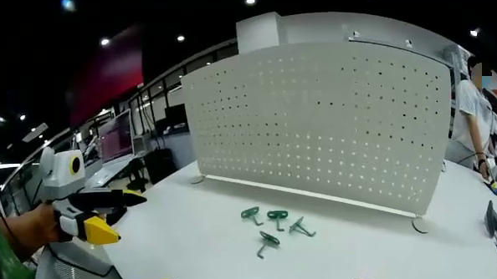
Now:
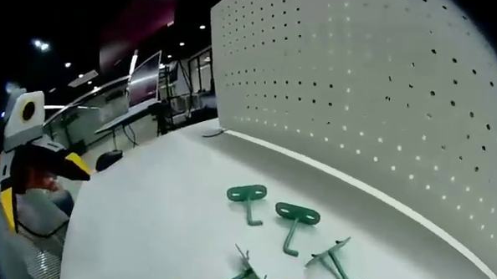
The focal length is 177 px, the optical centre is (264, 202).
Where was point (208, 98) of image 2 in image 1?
[157, 140]
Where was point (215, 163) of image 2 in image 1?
[217, 200]
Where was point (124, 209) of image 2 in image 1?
[173, 241]
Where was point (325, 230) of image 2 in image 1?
[292, 218]
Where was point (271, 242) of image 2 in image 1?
[270, 228]
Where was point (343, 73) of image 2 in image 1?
[283, 137]
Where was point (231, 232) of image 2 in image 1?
[251, 230]
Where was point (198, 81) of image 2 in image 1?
[140, 122]
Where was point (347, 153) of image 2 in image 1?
[292, 178]
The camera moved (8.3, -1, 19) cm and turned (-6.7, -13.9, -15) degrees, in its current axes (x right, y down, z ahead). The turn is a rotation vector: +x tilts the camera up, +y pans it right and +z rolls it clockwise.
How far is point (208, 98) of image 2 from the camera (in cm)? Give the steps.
Same point in image 1: (157, 140)
Lens distortion: too large to triangulate
Estimated depth: about 231.9 cm
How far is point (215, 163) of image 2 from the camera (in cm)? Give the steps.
Same point in image 1: (217, 200)
Lens distortion: small
With the camera's turn undone = (217, 200) rotated by (6.7, 13.9, 15) degrees = (265, 173)
Shift in x = 265 - 215 = 50 px
Pixels from centre = 265 - 264 = 1 px
Depth = (focal length * move right - pixels from centre * move ahead) / shift = (177 * 8.3 - 1 * 19) / 50 = (1469.1 - 19) / 50 = 1450.1 / 50 = 29.0 cm
